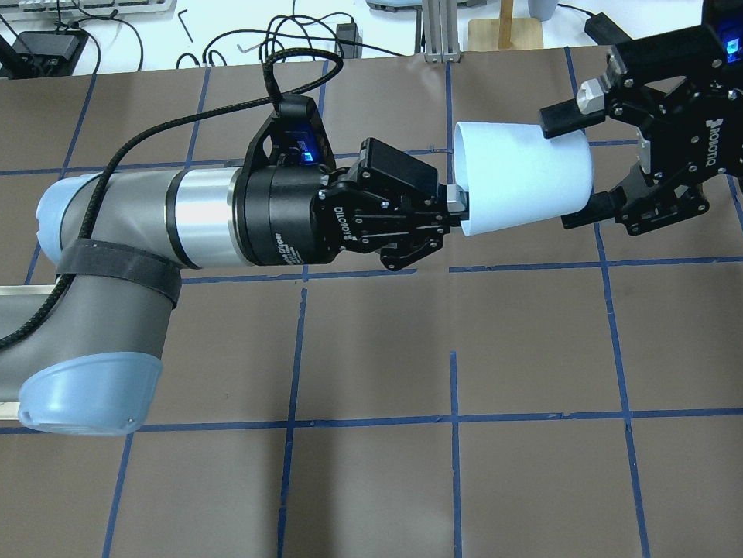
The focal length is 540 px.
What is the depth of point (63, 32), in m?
1.251
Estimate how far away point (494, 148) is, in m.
0.348
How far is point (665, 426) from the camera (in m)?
0.763
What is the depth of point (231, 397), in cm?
82.0
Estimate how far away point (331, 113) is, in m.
1.039
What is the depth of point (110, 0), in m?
1.280
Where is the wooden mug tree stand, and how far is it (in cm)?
(507, 32), 116.1 cm
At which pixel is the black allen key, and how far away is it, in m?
(182, 22), 1.283 m
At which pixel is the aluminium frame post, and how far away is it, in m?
(441, 17), 0.970 m
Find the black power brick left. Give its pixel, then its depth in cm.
(45, 45), 123.0 cm
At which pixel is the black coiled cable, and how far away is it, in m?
(283, 26), 1.228 m
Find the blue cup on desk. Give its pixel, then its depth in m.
(541, 10), 1.181 m
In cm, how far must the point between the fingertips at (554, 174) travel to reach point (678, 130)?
8.2
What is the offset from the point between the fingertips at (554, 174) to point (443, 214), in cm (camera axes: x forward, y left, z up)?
1.9, 7.7, -2.5
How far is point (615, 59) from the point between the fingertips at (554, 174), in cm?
8.7
